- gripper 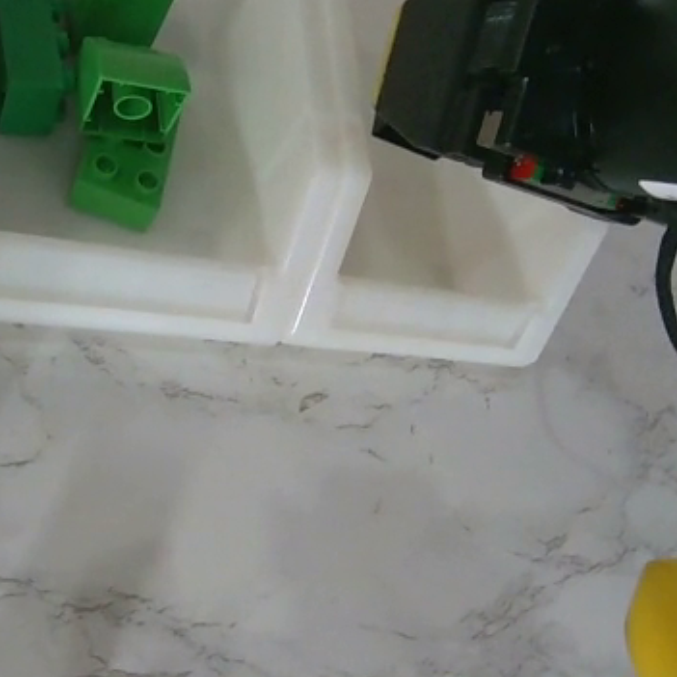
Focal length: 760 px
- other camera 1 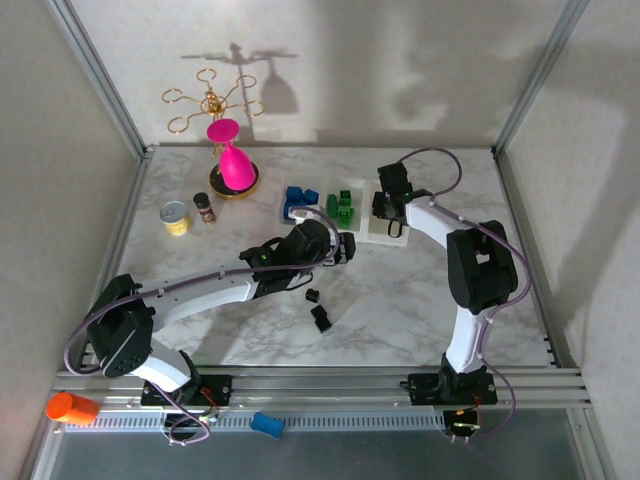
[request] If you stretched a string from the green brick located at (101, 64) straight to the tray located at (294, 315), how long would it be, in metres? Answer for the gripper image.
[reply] 0.105 m
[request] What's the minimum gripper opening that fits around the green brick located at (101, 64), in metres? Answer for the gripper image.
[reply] 0.036 m
